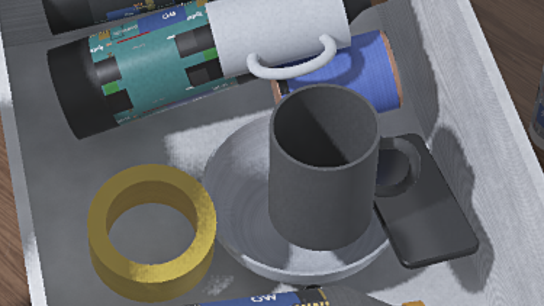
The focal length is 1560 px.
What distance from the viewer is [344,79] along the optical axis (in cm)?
136.6

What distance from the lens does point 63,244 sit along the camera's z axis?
4.672 ft

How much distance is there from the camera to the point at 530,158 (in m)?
1.219

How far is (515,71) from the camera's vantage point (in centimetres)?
156.4

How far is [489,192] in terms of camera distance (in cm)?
132.7

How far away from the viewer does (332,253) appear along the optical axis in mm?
1418

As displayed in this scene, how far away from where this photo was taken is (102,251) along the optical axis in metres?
1.290
